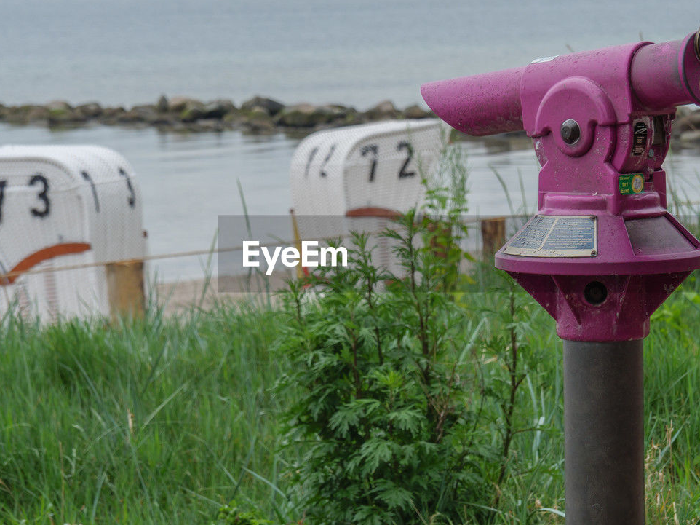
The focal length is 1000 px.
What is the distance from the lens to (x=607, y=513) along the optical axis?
187 centimetres

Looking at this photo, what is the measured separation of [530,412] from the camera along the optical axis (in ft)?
11.3

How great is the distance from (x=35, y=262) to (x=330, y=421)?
5007mm

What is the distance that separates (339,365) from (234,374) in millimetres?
1663

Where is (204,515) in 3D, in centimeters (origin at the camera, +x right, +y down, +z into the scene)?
(-47, 81, 320)

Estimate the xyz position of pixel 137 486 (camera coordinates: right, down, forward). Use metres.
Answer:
(-0.74, 0.77, 3.47)

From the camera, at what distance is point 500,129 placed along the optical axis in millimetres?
2107

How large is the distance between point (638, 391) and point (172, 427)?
231cm

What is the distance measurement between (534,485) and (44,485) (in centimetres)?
165

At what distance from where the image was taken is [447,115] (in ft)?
6.94

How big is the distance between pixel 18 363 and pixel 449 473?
2.19 meters

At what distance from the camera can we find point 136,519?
3.17m

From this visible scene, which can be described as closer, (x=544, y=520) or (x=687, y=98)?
(x=687, y=98)

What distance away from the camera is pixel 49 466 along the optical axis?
3526 mm

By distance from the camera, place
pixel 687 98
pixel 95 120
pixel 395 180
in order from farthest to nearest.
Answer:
pixel 95 120, pixel 395 180, pixel 687 98

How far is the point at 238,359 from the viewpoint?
4.50m

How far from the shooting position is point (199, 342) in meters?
4.71

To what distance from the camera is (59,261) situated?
7235mm

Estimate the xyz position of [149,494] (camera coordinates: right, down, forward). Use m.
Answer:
(-0.69, 0.80, 3.46)

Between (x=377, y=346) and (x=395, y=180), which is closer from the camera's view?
(x=377, y=346)

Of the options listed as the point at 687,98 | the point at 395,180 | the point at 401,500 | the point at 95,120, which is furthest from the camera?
the point at 95,120

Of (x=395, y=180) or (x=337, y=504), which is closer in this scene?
(x=337, y=504)

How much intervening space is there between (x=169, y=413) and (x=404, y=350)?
1.33m
